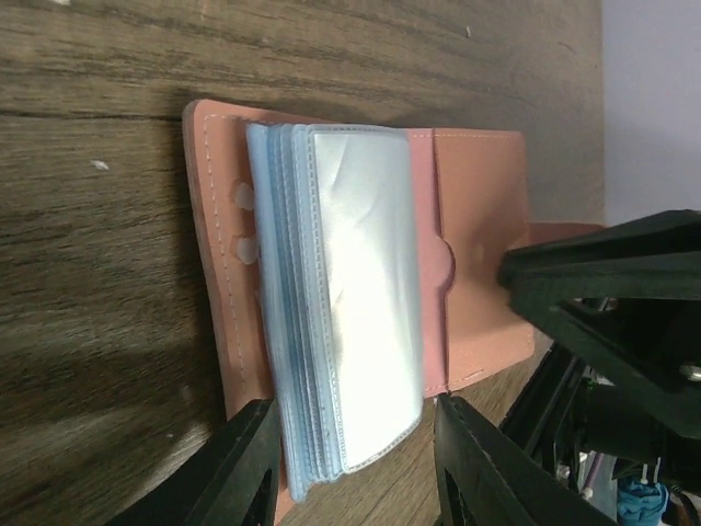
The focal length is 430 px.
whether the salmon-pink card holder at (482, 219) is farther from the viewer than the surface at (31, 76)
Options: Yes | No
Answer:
Yes
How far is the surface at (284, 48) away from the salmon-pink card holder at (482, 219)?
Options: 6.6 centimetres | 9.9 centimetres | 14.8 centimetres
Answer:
9.9 centimetres
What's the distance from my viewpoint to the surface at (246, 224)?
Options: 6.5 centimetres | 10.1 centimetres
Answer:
10.1 centimetres
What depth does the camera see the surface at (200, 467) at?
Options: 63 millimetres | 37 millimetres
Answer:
63 millimetres
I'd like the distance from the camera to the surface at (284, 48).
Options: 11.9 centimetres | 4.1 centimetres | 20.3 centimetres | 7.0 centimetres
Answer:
11.9 centimetres
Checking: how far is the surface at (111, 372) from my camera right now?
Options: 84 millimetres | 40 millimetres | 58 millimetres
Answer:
84 millimetres
